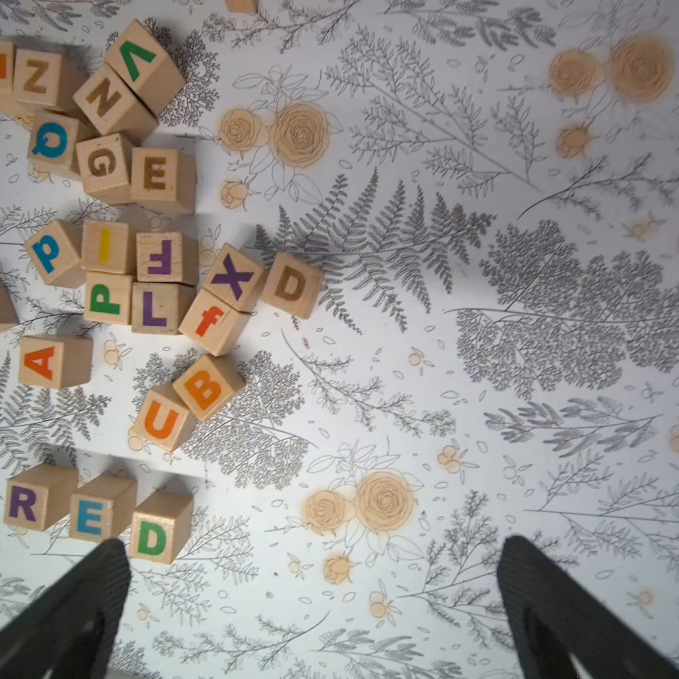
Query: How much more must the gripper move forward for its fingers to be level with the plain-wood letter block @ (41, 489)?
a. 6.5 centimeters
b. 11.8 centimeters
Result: b. 11.8 centimeters
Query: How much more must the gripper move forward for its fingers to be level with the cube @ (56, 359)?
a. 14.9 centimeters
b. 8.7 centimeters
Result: a. 14.9 centimeters
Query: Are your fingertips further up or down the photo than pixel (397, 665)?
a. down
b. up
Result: b. up
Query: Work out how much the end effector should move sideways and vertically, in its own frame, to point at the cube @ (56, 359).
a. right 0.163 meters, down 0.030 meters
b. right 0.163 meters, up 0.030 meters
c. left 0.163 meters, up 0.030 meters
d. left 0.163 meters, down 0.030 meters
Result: d. left 0.163 meters, down 0.030 meters
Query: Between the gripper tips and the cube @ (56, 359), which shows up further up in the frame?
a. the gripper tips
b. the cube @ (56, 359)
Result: b. the cube @ (56, 359)
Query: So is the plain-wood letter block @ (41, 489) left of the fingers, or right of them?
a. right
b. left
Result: b. left
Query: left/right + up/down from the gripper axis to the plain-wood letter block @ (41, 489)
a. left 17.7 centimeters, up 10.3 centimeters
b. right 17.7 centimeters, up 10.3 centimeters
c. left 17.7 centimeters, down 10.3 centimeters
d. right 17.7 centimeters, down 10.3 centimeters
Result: c. left 17.7 centimeters, down 10.3 centimeters
